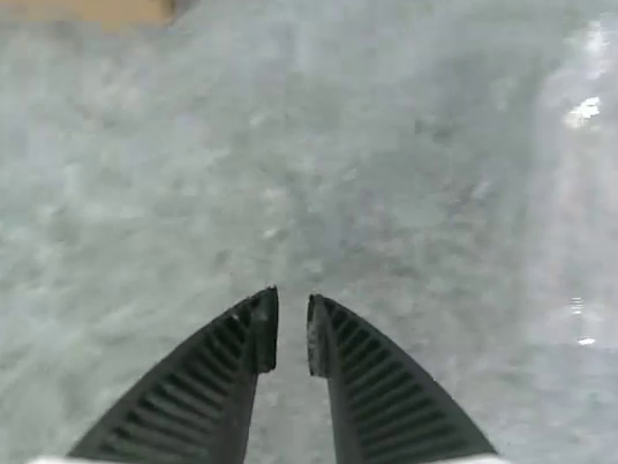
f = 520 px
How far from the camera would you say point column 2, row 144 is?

17.3 centimetres.

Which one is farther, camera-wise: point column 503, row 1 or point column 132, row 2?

Point column 503, row 1.

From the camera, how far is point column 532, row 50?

19.7 centimetres.

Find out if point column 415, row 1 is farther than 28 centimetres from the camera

No.

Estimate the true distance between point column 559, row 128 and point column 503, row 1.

5.3 centimetres.

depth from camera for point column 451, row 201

19.5 centimetres.

